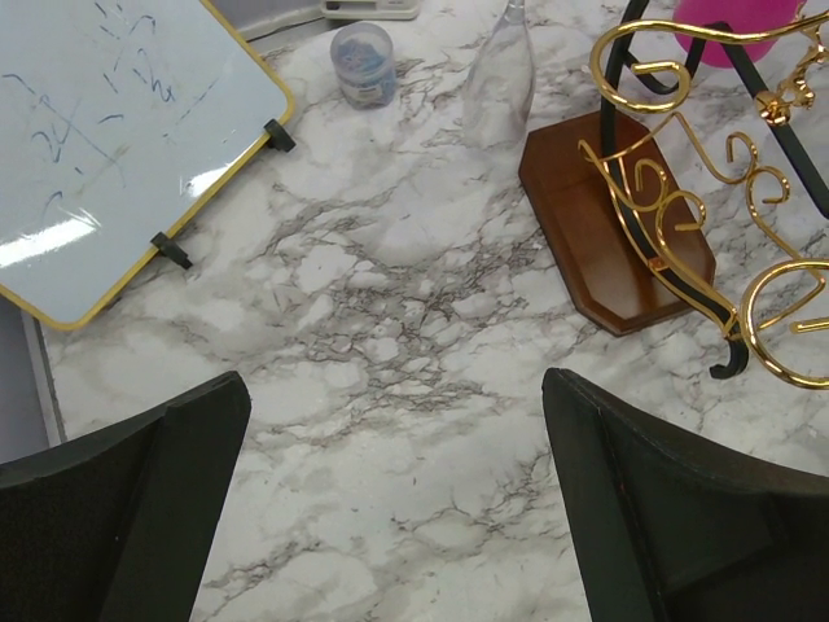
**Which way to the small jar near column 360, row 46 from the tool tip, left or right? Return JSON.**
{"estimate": "left"}

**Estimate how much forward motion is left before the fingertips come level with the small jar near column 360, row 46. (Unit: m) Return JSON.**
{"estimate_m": 0.415}

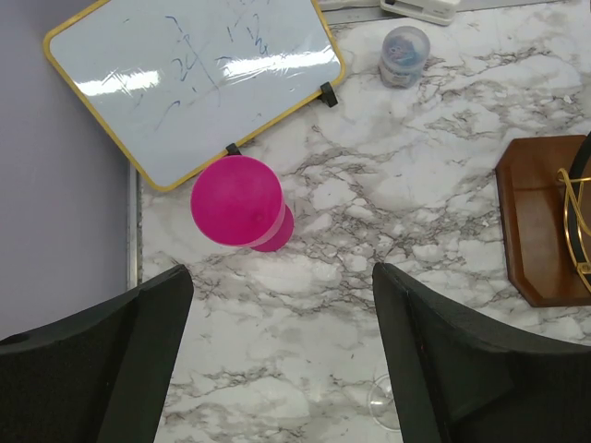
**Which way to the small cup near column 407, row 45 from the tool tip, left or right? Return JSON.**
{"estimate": "right"}

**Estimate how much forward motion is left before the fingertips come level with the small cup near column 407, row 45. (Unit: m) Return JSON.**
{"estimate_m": 0.378}

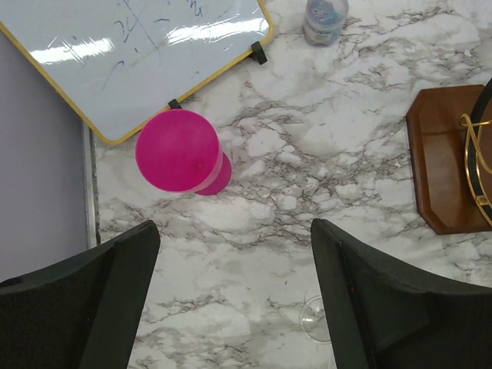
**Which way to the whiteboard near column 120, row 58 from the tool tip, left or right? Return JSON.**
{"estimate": "left"}

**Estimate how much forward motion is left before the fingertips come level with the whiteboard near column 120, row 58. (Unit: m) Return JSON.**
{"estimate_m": 0.309}

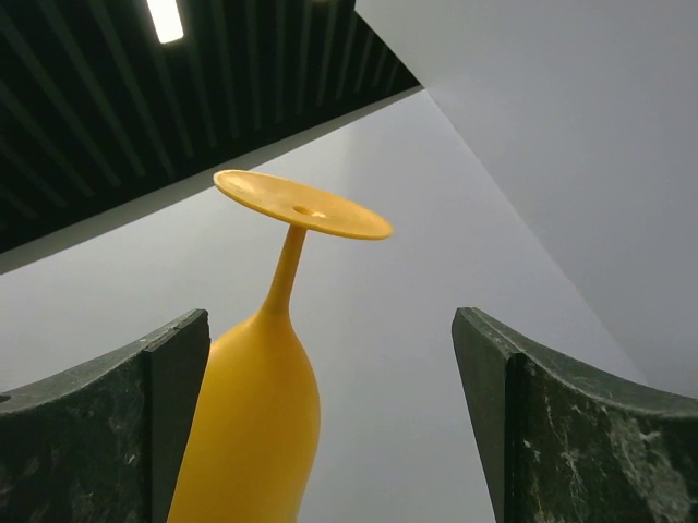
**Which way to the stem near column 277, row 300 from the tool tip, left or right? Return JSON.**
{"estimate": "left"}

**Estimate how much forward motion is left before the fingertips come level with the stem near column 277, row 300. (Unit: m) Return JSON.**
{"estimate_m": 0.028}

